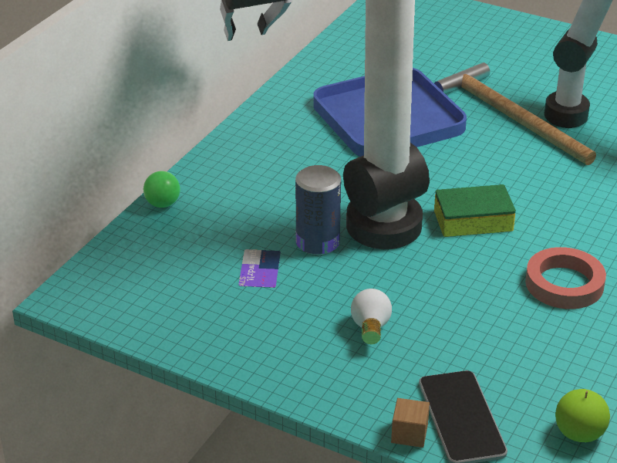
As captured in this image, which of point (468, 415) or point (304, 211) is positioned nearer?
point (468, 415)

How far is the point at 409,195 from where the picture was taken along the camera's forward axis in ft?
6.49

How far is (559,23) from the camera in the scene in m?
2.57

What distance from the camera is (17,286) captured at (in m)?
1.99

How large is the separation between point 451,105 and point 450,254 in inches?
15.37

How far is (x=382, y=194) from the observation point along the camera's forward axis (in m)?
1.94

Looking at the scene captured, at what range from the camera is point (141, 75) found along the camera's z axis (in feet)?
6.99

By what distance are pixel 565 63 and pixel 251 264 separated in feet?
2.11

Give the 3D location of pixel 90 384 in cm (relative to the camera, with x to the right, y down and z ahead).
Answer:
(-36.9, 25.9, 227.5)

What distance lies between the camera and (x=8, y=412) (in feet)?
6.80

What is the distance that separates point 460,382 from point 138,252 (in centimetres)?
53.5

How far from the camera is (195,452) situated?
8.993 feet

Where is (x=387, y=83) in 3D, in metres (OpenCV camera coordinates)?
(0.109, -0.204, 1.862)

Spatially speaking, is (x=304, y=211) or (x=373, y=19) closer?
(x=373, y=19)

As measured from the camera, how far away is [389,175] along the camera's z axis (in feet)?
6.38

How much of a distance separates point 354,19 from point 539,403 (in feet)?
3.50

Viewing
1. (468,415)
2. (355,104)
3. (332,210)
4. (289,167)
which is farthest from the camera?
(355,104)
